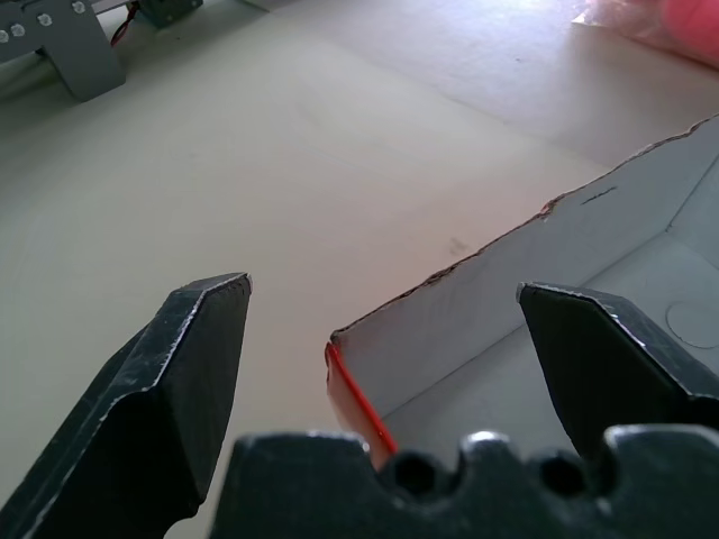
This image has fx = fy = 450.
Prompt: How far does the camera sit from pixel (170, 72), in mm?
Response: Roughly 297 mm

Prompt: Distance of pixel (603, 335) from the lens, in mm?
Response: Roughly 72 mm

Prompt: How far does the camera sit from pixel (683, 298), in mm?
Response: Roughly 179 mm

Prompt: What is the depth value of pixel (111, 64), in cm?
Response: Roughly 27.7 cm

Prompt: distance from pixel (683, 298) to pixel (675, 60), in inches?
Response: Roughly 7.3 in

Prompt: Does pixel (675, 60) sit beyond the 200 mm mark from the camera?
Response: Yes

